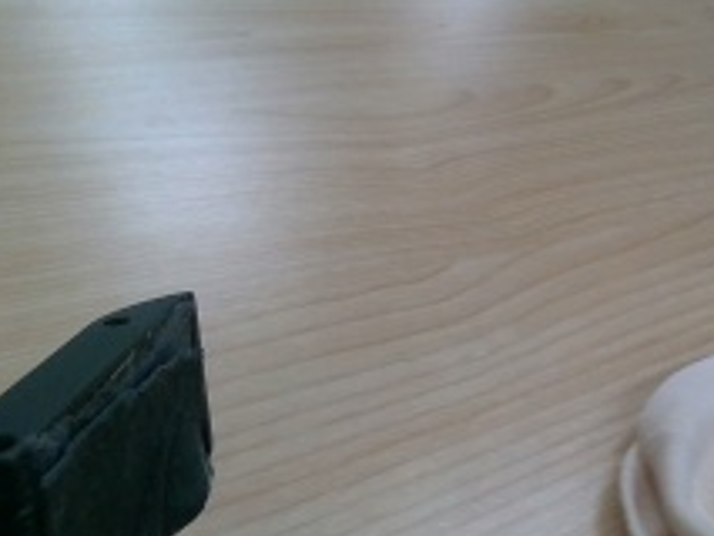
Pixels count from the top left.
Q1. Range to the point at x=641, y=259? Answer in a sentence.
A1. Seen from the camera, the point at x=641, y=259 lies at a depth of 23.8 centimetres.

Q2. For my depth test, please say which of the point at x=172, y=259 and the point at x=434, y=474 is the farther object. Answer in a sentence.
A2. Of the point at x=172, y=259 and the point at x=434, y=474, the one farther from the camera is the point at x=172, y=259.

Q3. Okay, how far behind the point at x=31, y=396 does the point at x=497, y=433 sit? Answer in a sentence.
A3. Compared with the point at x=31, y=396, the point at x=497, y=433 is farther from the lens by 10.2 centimetres.

Q4. Report the point-to-point distance between the point at x=31, y=396 and the point at x=243, y=25. Answer in a sentence.
A4. The real-world distance between the point at x=31, y=396 and the point at x=243, y=25 is approximately 27.2 centimetres.

Q5. What's the straight distance from the point at x=497, y=433 over to the point at x=172, y=259? Answer in a sentence.
A5. The distance from the point at x=497, y=433 to the point at x=172, y=259 is 10.0 centimetres.

Q6. What is the distance between the point at x=434, y=474 and the point at x=296, y=262, measured point to point? Answer in a sentence.
A6. Going straight from the point at x=434, y=474 to the point at x=296, y=262 covers 7.6 centimetres.

Q7. From where the camera sits, does the point at x=243, y=25 lie nearer than the point at x=296, y=262? Answer yes or no.
A7. No.

